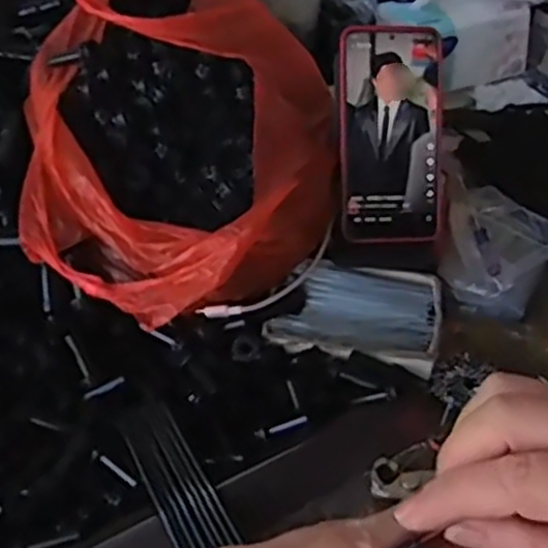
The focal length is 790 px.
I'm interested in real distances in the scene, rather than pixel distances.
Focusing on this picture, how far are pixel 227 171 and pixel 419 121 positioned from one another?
0.150m

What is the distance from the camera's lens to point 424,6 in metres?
0.755

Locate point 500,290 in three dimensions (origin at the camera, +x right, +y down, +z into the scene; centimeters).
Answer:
(17.6, 1.3, 60.0)

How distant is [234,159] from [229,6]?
13.5cm

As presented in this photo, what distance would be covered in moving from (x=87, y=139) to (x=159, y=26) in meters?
0.102

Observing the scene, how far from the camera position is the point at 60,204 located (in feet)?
1.856

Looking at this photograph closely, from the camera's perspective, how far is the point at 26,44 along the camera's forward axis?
2.223ft

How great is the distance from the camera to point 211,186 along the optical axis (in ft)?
1.900

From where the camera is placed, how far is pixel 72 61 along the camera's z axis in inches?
23.14

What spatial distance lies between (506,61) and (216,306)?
45.0cm

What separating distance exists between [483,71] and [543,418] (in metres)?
0.628

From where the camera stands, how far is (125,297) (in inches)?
21.51

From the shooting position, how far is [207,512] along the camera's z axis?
1.625ft

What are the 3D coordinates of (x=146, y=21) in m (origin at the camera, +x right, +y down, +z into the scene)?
(-0.097, -0.193, 0.597)

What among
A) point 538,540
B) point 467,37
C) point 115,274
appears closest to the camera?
point 538,540

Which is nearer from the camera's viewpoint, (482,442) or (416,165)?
(482,442)

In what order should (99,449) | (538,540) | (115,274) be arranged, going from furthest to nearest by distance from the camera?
(115,274) > (99,449) > (538,540)

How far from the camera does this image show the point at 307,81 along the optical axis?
0.615 m

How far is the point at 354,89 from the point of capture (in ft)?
1.905

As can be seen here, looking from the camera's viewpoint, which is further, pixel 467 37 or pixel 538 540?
pixel 467 37

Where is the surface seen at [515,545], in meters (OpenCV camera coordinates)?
(0.080, 0.089, 0.263)

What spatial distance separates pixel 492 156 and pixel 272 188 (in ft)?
1.009

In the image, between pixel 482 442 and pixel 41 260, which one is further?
pixel 41 260
